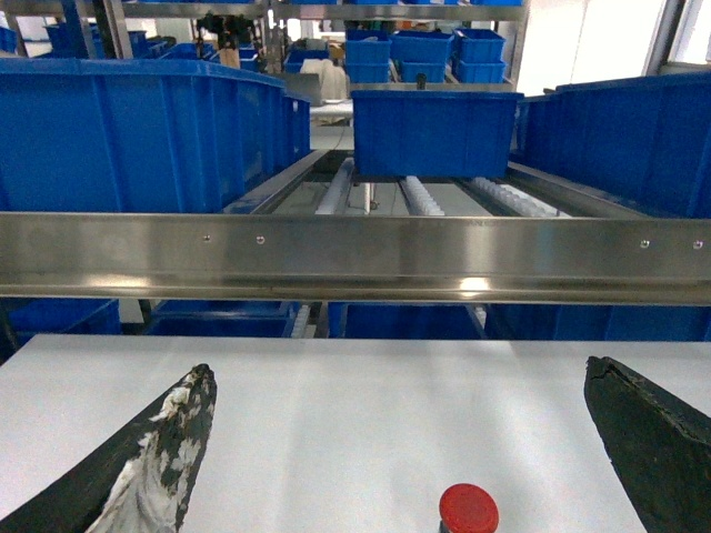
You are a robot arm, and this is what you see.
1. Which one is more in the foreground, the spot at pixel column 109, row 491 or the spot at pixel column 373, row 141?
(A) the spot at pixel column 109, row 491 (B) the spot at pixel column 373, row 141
(A)
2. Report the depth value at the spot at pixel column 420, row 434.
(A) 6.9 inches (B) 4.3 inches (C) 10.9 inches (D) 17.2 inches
(D)
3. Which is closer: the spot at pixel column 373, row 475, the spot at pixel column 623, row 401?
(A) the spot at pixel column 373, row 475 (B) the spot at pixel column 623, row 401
(B)
